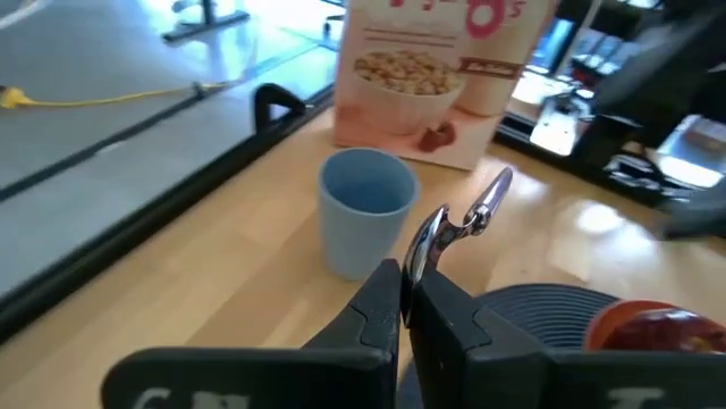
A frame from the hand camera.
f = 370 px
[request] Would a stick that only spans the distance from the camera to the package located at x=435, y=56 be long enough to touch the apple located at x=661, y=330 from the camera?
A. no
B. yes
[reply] B. yes
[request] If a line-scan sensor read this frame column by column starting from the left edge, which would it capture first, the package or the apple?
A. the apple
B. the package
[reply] B. the package
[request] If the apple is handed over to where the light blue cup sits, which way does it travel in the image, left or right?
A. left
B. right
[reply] A. left
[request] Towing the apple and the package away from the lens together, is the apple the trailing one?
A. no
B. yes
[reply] B. yes
